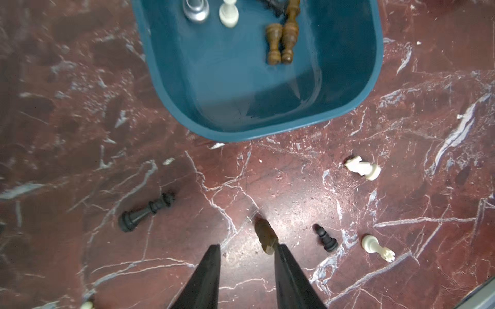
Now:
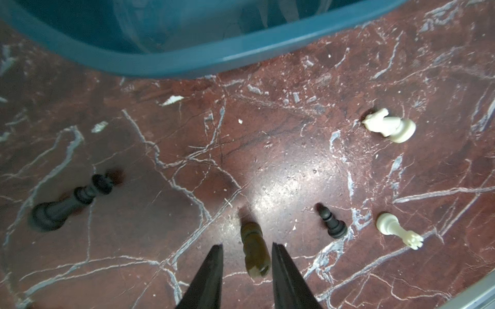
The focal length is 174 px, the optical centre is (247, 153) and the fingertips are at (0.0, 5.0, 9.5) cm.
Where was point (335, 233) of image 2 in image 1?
[329, 247]
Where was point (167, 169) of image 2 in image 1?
[209, 192]
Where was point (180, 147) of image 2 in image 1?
[219, 177]
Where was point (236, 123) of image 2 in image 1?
[258, 162]
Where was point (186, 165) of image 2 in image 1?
[222, 190]
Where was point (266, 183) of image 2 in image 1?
[277, 206]
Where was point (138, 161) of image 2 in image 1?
[190, 185]
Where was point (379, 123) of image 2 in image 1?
[356, 166]
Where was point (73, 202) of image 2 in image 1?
[147, 211]
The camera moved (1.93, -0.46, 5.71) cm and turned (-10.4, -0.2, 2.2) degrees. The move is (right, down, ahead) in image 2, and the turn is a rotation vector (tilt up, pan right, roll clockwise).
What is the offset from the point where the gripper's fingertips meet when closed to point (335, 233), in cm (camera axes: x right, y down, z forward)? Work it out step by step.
Match in image 1: (329, 247)
Lens distortion: small, but non-square pixels can throw off triangulation
Estimated depth ≈ 13.7 cm
Right of the camera ≈ 7.0 cm
Down from the camera ≈ 5.9 cm
From the fingertips = (right, down, depth) − fingertips = (7.0, 5.9, 13.7) − (0.0, 5.0, 9.5) = (7.0, 0.9, 4.2) cm
Would closing now pinch that exact spot? no
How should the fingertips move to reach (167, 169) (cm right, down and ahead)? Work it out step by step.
Match in image 1: (209, 192)
Lens distortion: small
Without the rotation = (209, 192) rotated by (10.4, 0.2, -2.2) degrees = (211, 161)
Shift in x = 211 − 167 = 44 px
Pixels from centre = 211 − 247 = -36 px
Depth = (focal length × move right − pixels from centre × move ahead) / shift = (174 × 1.93 − (-36) × 5.71) / 44 = (335.82 − (-205.56)) / 44 = 541.38 / 44 = 12.3 cm
Right of the camera = (x − centre x) × depth / focal length = (167 − 247) × 12.3 / 174 = -5.7 cm
Down from the camera = (y − centre y) × depth / focal length = (169 − 153) × 12.3 / 174 = 1.1 cm
From the fingertips = (right, down, depth) − fingertips = (-5.7, 1.1, 12.3) − (0.0, 5.0, 9.5) = (-5.7, -3.9, 2.8) cm
Would closing now pinch that exact spot? no
